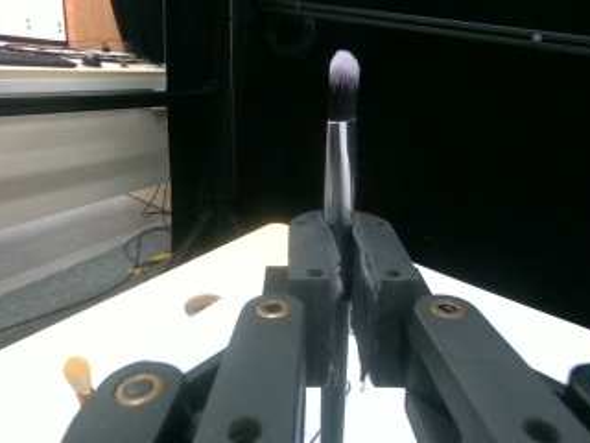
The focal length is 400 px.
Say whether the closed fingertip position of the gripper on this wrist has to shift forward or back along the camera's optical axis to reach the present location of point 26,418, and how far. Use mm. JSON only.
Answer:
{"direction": "forward", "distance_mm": 165}

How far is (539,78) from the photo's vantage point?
3.114ft

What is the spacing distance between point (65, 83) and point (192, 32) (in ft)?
1.43

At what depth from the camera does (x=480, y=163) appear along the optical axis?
106.3 centimetres

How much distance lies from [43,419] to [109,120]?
1427mm

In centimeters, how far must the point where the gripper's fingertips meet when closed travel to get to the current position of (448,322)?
5.0

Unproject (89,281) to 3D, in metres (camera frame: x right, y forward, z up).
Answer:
(-0.800, 1.560, -0.234)

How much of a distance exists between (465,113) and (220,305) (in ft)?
2.97

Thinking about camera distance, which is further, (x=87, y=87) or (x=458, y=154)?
(x=87, y=87)

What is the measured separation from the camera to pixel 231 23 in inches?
48.62

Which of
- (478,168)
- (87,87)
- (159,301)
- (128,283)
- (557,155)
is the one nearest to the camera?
(159,301)

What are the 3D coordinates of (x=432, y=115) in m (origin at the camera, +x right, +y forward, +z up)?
(0.379, 1.098, 0.293)

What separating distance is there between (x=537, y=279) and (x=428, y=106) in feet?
1.81

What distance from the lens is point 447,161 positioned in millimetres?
1108

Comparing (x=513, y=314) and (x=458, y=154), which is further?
(x=458, y=154)

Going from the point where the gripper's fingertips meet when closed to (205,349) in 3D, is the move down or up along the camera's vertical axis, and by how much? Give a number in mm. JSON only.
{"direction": "down", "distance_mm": 108}

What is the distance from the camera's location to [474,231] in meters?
1.12

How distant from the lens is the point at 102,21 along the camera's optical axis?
1868mm

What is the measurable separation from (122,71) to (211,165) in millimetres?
445

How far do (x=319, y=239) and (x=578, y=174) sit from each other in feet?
3.61

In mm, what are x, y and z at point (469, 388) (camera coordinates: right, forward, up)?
(23, 52, -22)

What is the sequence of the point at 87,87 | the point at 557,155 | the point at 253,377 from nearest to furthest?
the point at 253,377, the point at 557,155, the point at 87,87

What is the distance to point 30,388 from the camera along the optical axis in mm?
326

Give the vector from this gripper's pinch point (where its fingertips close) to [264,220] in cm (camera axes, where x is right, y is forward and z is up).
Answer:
(-12.7, 143.0, 1.1)

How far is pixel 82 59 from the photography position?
145.3 centimetres

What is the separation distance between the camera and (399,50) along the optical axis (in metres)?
1.11
